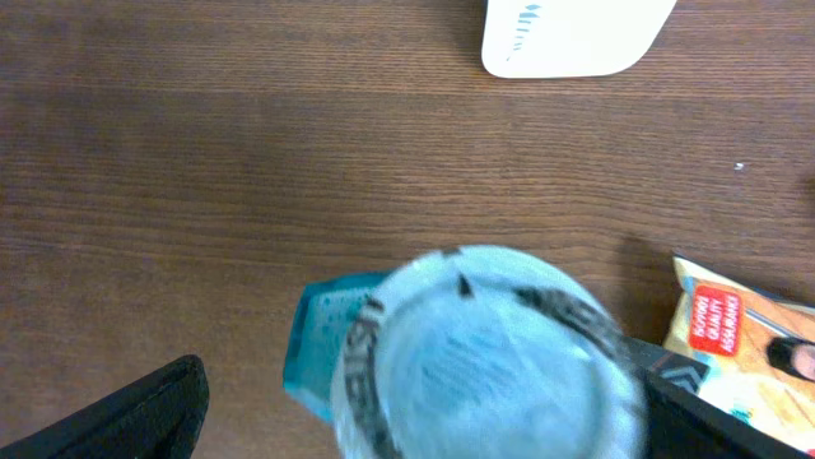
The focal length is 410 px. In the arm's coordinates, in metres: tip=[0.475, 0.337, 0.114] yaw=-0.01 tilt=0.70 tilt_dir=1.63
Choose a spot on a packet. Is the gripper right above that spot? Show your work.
Packet: at (743, 330)
Where the gripper would land: (418, 360)
Gap right in the image ≈ 0.134 m
Gap up in the image ≈ 0.013 m
Image right, in the arm's axes = (cos(yaw), sin(yaw)) = (cos(-0.01), sin(-0.01)) = (1.000, -0.010)
Image up, in the arm's axes = (-sin(yaw), cos(yaw)) = (0.010, 1.000)
Move = gap right × image right + gap up × image up = 0.134 × (1.000, -0.010) + 0.013 × (0.010, 1.000) = (0.134, 0.012) m
Goal = tip + move = (0.475, 0.337) + (0.134, 0.012) = (0.609, 0.349) m
Distance to move = √(0.134² + 0.012²) = 0.135 m
Lined up (within 0.02 m)? 0.135 ≥ 0.02, so no
